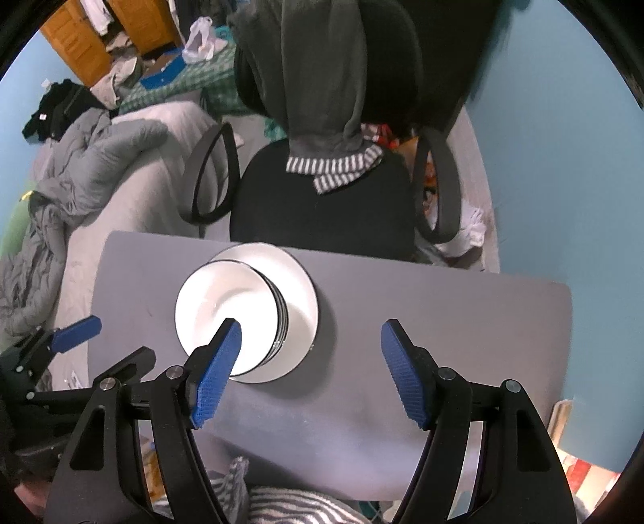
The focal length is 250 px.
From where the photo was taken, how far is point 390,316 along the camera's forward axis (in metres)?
0.302

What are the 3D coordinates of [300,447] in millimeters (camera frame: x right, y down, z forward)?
(-15, 255, 270)

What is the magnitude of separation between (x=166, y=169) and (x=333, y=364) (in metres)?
0.901

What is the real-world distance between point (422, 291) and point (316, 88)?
19.12 inches

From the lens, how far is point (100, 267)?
1.208 feet

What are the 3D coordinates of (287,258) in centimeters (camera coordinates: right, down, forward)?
(-2.7, -0.3, 28.3)

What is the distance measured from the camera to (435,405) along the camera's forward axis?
2.58 inches

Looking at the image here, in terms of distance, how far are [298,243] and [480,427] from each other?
1.731ft

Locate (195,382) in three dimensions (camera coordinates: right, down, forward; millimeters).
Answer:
(-40, 42, 72)

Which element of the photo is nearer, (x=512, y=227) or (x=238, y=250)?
(x=238, y=250)

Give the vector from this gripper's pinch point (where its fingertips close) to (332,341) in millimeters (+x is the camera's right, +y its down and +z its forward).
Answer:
(26, 65, 173)

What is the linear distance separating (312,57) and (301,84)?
7.7 cm

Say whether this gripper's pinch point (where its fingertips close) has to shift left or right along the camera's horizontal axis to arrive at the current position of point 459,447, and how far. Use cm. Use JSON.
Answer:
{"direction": "right", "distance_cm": 4.0}

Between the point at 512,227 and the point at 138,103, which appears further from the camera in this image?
the point at 138,103

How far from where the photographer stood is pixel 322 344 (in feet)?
0.994

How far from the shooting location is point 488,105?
520 mm

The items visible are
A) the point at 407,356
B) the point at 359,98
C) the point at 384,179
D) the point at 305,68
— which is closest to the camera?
the point at 407,356

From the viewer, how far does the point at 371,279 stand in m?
0.316

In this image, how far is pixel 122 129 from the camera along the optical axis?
623 mm

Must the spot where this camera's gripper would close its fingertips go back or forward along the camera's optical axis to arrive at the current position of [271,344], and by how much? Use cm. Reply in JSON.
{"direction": "forward", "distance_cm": 7.8}

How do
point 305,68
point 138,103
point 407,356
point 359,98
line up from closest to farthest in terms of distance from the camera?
point 407,356, point 305,68, point 359,98, point 138,103

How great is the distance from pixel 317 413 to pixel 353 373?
0.073 meters

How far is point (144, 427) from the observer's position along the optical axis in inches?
11.33

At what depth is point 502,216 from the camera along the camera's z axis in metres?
0.539

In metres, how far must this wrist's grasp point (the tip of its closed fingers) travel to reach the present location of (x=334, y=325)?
0.185

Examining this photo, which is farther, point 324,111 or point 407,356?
point 324,111

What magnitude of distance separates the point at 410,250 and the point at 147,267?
53.9 centimetres
